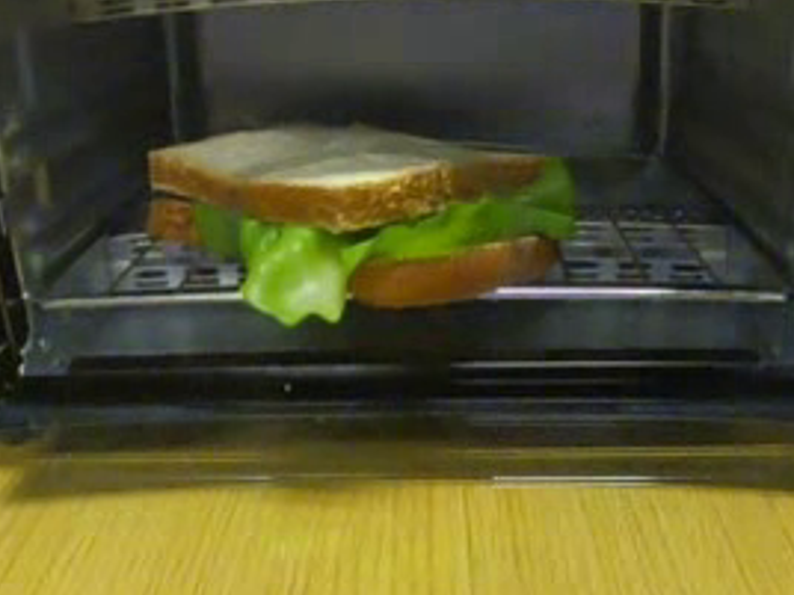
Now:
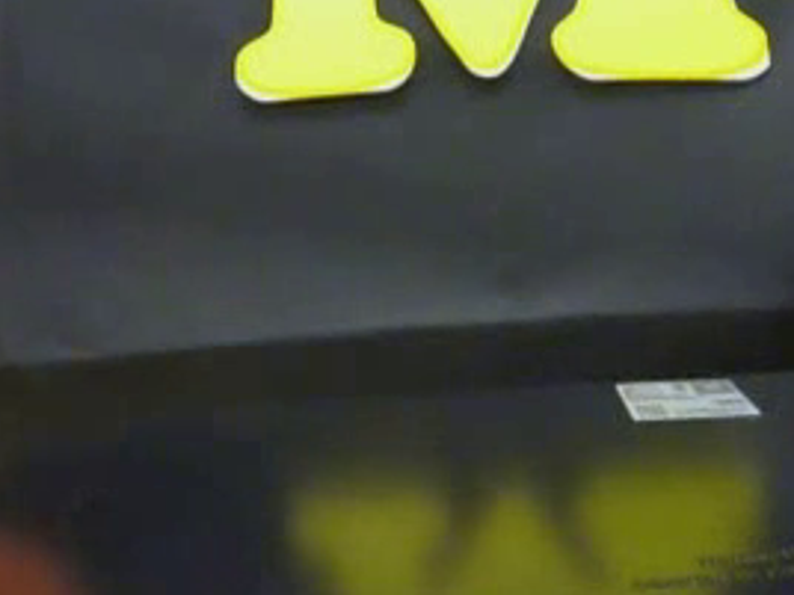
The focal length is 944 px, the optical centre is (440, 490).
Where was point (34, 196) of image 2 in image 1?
out of view
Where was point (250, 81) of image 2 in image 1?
out of view
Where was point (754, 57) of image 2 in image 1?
out of view
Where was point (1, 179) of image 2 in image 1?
out of view
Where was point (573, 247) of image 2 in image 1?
out of view
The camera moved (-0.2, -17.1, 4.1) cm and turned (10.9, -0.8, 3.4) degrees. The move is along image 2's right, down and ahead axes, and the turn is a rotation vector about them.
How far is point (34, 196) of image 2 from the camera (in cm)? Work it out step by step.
Same point in image 1: out of view, so can't triangulate
Estimated depth ≈ 52.0 cm
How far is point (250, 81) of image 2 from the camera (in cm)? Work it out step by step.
Same point in image 1: out of view, so can't triangulate
Estimated depth ≈ 51.2 cm
